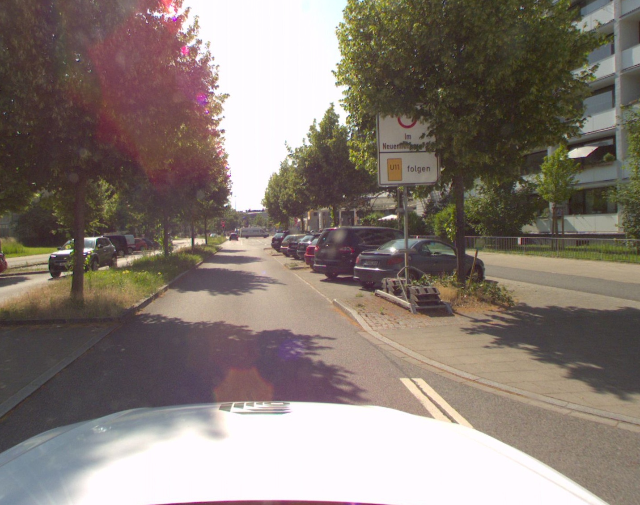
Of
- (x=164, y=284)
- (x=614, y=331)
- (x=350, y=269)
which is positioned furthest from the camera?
(x=350, y=269)

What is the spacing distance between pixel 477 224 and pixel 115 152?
2249 cm

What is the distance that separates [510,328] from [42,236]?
6458 cm

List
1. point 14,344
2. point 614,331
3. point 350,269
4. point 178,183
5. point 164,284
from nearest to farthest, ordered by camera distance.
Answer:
1. point 14,344
2. point 614,331
3. point 164,284
4. point 350,269
5. point 178,183

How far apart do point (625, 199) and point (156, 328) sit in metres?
19.6

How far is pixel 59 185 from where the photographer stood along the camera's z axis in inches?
322

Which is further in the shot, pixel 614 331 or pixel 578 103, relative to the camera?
pixel 578 103

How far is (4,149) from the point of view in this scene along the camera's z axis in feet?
22.6

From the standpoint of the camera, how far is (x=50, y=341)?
214 inches

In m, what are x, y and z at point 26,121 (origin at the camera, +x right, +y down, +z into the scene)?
(-4.81, -2.11, 6.32)

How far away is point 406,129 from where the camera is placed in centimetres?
889

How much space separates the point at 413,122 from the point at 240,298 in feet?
17.0

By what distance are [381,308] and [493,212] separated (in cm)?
1833

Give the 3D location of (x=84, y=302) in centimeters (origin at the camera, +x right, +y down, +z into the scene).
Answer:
(-446, 95, 758)

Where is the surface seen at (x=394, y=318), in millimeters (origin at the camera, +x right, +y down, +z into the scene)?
(1163, 1088, 7621)

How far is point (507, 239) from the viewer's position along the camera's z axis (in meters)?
25.5

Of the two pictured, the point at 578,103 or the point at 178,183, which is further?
the point at 178,183

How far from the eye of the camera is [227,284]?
12.3m

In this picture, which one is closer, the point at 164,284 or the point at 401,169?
the point at 401,169

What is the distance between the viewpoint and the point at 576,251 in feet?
66.1

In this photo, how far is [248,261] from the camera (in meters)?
21.5

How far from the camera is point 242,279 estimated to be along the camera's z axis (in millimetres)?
13461

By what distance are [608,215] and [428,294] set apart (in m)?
21.5
